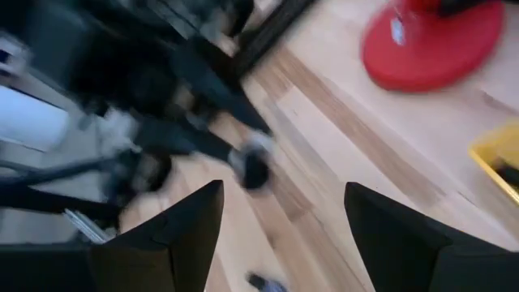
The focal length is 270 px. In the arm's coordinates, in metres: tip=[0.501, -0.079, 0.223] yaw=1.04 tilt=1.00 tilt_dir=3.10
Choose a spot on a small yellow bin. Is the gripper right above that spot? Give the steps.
Small yellow bin: pixel (496, 147)
Going straight down, the gripper lands at: (401, 247)
Offset right in the image ~ 0.098 m
Offset up in the image ~ 0.068 m
Image right, in the arm's axes = (cos(yaw), sin(yaw)) = (cos(1.04), sin(1.04)) = (0.506, 0.862)
Image up, in the arm's axes = (-sin(yaw), cos(yaw)) = (-0.862, 0.506)
Move = offset right * image right + offset up * image up = 0.098 * (0.506, 0.862) + 0.068 * (-0.862, 0.506) = (-0.009, 0.119) m
Target = tip + move = (0.501, -0.079) + (-0.009, 0.119) = (0.492, 0.040) m
Distance to move = sqrt((-0.009)**2 + 0.119**2) = 0.119 m
Lined up (within 0.02 m)? 0.119 >= 0.02, so no
